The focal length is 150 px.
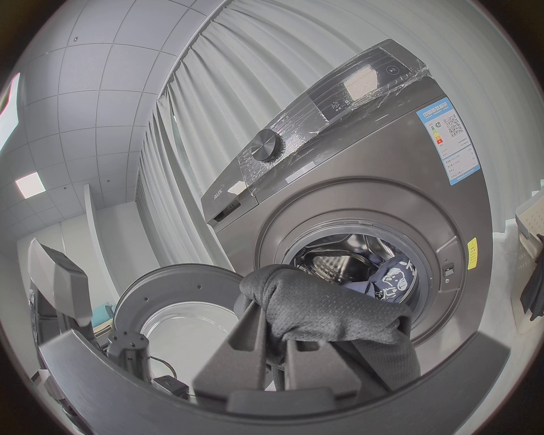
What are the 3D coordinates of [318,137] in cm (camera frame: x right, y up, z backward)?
(6.9, 12.1, -20.4)

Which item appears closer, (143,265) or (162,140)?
(162,140)

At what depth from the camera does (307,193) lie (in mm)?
256

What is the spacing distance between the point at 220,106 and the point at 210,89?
0.267 meters

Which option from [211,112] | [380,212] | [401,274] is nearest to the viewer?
[380,212]

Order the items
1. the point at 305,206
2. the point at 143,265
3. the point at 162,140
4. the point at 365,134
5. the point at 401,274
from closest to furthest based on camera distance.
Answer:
the point at 365,134 < the point at 305,206 < the point at 401,274 < the point at 162,140 < the point at 143,265

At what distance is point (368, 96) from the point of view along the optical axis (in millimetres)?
144

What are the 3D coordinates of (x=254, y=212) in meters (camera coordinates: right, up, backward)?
(-0.043, 0.009, -0.323)

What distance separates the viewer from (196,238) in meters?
1.308

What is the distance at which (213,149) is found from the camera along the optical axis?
1096mm

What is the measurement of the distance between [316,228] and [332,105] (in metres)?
0.204

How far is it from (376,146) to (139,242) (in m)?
4.610

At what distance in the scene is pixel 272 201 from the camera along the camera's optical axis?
28.8 centimetres

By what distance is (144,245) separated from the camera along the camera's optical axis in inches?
118.39

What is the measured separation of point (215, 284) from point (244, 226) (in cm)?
15.5

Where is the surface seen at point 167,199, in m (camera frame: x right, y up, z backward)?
(-1.267, 0.205, -1.527)

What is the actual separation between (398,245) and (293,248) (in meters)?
0.192

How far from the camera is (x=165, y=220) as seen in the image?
5.679ft

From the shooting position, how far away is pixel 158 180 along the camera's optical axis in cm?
160.0

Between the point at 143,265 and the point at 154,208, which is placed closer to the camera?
the point at 154,208

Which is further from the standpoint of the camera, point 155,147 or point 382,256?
point 155,147

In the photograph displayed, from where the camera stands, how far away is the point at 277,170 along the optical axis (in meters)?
0.260

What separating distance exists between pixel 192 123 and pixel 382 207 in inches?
63.80
